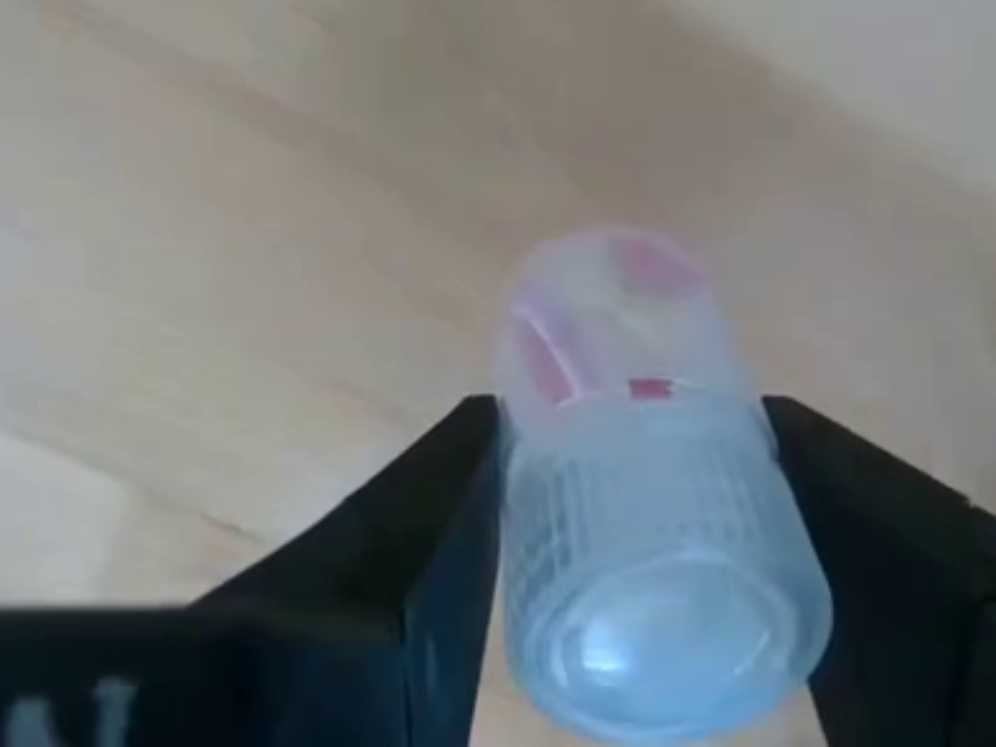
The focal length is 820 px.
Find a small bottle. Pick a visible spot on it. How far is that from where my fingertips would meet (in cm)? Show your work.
Where the fingertips would meet: pixel (649, 421), depth ≈ 10.9 cm
Small bottle: pixel (664, 583), depth ≈ 7.3 cm
Forward = object depth − fingertip depth = 7.3 − 10.9 = -3.6 cm
Right of the fingertips ≈ -0.2 cm
Down from the fingertips ≈ 0.9 cm
Total distance = √(forward² + right² + down²) = √((-3.6)² + (-0.2)² + 0.9²) = 3.7 cm
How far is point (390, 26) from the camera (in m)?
0.138
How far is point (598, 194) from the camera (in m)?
0.149
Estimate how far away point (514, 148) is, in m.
0.146
